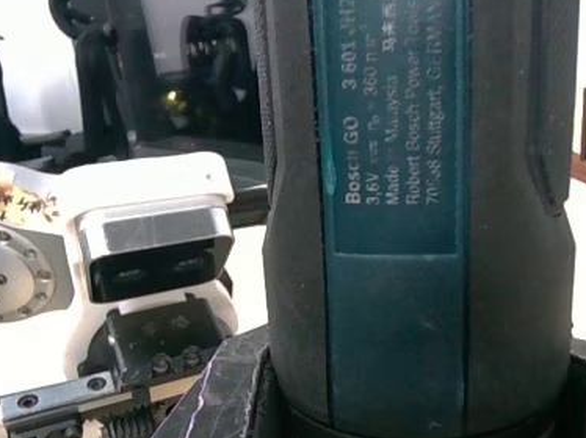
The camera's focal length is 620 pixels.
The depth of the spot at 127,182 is eighteen centimetres.
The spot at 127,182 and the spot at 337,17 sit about thirteen centimetres from each other.
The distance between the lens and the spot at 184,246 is eighteen centimetres.
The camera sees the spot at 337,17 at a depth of six centimetres.
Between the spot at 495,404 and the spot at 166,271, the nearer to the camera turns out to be the spot at 495,404.
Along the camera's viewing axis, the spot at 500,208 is six centimetres out.
